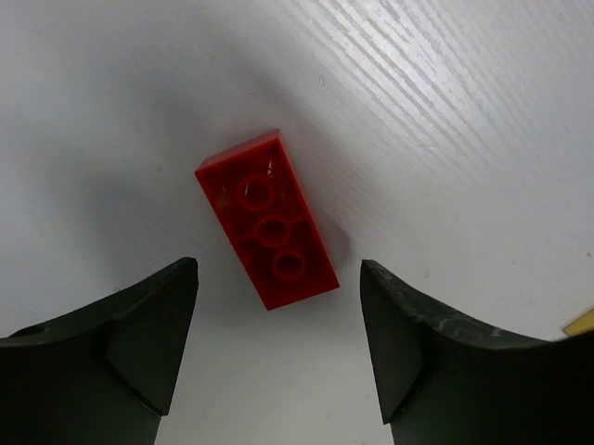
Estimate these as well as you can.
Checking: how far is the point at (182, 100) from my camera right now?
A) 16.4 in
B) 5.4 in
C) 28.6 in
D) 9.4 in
B)
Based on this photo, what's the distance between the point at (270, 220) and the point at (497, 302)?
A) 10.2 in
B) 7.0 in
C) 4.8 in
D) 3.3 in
C)
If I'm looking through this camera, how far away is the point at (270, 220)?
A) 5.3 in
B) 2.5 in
A)
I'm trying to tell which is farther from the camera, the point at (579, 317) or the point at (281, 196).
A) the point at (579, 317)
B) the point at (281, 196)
A)
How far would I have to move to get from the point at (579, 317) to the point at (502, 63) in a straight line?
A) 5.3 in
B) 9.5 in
A)
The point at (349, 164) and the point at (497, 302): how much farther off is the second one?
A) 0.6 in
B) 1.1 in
B)
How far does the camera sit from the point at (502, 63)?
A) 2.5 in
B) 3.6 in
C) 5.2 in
C)
